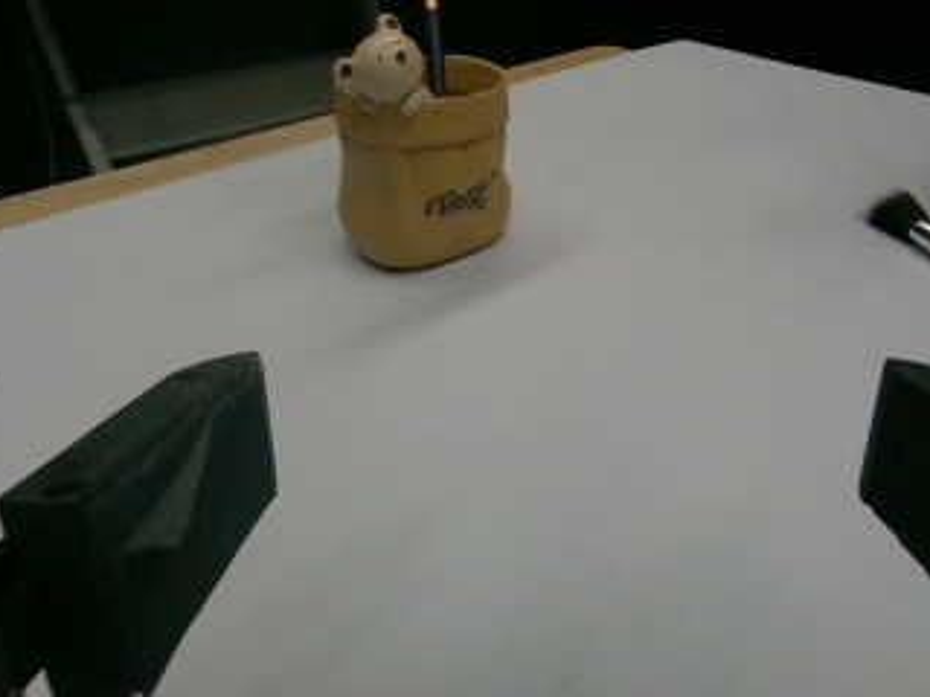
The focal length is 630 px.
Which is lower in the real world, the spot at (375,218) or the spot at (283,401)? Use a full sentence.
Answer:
Of the spot at (375,218) and the spot at (283,401), the spot at (283,401) is lower.
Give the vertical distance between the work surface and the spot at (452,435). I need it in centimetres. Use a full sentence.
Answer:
Relative to the work surface, the height of the spot at (452,435) is 0.0 cm.
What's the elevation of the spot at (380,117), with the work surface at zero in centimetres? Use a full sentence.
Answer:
The spot at (380,117) is 7.3 cm above the work surface.
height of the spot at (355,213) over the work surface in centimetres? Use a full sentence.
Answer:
Measured up from the work surface, the spot at (355,213) is at 2.8 cm.
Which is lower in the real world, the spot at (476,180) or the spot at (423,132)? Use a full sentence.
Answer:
Of the spot at (476,180) and the spot at (423,132), the spot at (476,180) is lower.
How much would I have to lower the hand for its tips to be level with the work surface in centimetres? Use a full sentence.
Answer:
To bring its tips level with the work surface, the hand must descend 8.3 cm.
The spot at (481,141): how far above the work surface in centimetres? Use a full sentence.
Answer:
Relative to the work surface, the height of the spot at (481,141) is 5.7 cm.
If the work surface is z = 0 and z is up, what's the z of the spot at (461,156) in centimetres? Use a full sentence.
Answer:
Measured up from the work surface, the spot at (461,156) is at 5.3 cm.
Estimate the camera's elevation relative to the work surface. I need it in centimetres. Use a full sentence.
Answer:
The camera is 16.0 cm above the work surface.
